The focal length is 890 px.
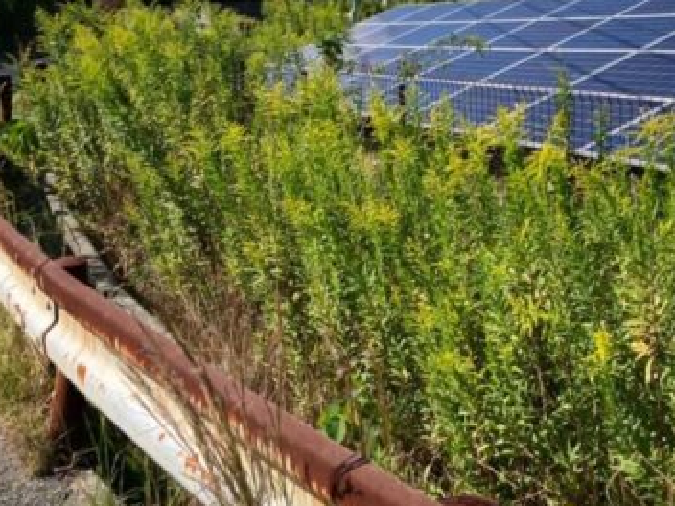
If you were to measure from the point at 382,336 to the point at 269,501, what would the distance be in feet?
2.55

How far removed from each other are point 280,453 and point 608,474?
889mm

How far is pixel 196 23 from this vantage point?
31.6ft

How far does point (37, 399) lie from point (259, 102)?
2.10m

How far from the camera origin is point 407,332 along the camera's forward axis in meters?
2.92

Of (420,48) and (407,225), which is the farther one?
(420,48)

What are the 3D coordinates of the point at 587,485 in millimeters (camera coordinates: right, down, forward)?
(683, 637, 2393)

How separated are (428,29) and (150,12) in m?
8.09

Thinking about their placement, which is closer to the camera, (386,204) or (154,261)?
(386,204)

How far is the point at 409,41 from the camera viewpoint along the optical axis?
1551cm

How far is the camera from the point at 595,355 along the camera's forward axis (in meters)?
2.13

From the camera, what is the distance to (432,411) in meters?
2.78

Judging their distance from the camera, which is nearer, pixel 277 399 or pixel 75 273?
pixel 277 399

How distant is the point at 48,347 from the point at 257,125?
77.7 inches

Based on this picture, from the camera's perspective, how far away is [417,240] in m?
3.24

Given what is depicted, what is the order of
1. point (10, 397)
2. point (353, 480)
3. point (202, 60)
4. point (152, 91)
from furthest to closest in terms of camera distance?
1. point (202, 60)
2. point (152, 91)
3. point (10, 397)
4. point (353, 480)

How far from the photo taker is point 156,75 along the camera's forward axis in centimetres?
589

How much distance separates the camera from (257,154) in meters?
4.69

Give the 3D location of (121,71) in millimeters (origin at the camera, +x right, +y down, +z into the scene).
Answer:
(-1477, -1252, 6236)

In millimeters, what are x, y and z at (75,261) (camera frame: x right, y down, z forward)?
(-1087, 33, 3841)

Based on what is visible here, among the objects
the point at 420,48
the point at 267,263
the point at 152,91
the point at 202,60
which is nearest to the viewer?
the point at 267,263

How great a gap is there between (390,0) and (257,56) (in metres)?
36.9

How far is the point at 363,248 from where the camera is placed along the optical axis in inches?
129
